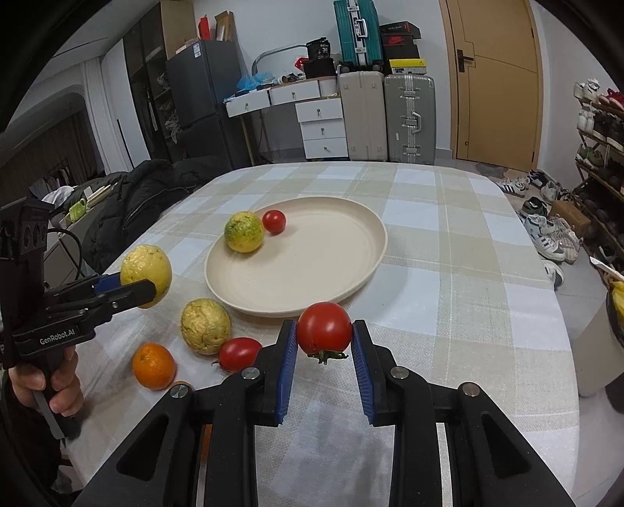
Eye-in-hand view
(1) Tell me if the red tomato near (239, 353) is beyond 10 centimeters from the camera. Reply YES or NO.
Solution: YES.
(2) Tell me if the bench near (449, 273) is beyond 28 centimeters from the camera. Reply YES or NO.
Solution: NO.
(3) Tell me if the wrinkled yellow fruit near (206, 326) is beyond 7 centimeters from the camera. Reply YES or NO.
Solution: YES.
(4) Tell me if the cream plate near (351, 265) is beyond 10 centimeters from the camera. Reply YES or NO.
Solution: YES.
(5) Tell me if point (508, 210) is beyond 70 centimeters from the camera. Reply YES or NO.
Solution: NO.
